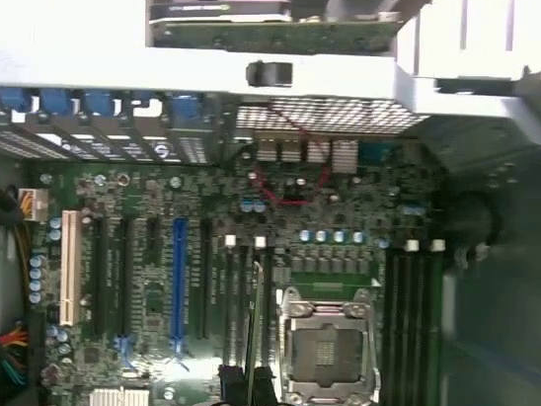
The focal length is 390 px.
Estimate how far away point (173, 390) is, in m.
0.303
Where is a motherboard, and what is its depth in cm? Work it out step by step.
Position in the image: (161, 262)
Edge pixels: (31, 303), (441, 278)
Size in pixels = sqrt((441 - 31)^2 + (303 - 278)^2) = 411 px
Physical size ≈ 32.1 cm
Distance = focal length * physical size / size in pixels = 390 * 32.1 / 411 = 30.5 cm
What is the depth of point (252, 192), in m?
0.303
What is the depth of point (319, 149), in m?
0.276
